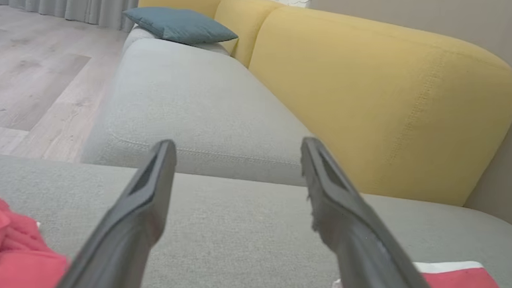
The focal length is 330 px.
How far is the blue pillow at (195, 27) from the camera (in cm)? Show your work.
Physical span: about 54.1 cm
Edge pixels: (133, 21), (232, 31)
Apparent span = sqrt((232 - 133)^2 + (31 - 21)^2) = 100 px
Distance = focal length * physical span / apparent span = 330 * 54.1 / 100 = 178.5 cm
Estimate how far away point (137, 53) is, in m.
1.199
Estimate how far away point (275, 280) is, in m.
0.313
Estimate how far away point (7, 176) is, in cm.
37.8
